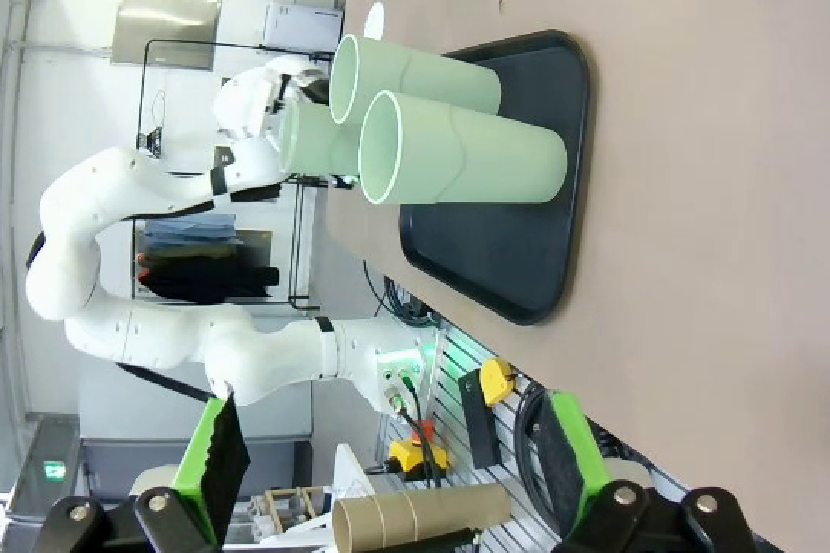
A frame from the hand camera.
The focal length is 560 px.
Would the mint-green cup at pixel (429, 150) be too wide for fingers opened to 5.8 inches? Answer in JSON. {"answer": false}
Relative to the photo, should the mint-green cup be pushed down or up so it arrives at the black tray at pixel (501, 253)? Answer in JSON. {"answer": "down"}
